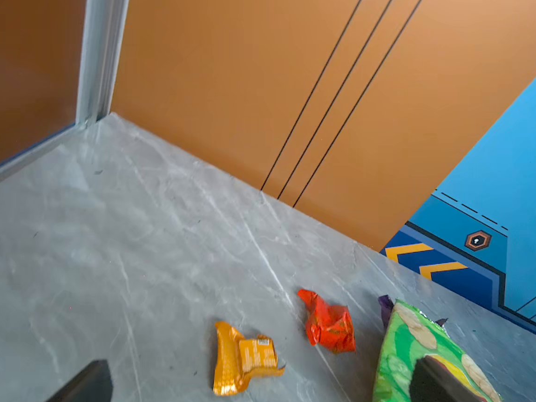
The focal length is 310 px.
<question>If the small orange packet at pixel (247,358) were pushed sideways until it fit snugly against the small red packet at pixel (328,327), which way would it travel in the photo, left or right? Format: JSON</question>
<answer>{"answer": "right"}</answer>
<question>Which way should the gripper move sideways to bump into the small red packet at pixel (328,327), left or right, from the camera's view? Format: JSON</question>
<answer>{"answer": "right"}</answer>
<question>If the image were rotated by two quarter turns, would the large green chip bag at pixel (418,338) sit on the left or right? Format: JSON</question>
<answer>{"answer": "left"}</answer>
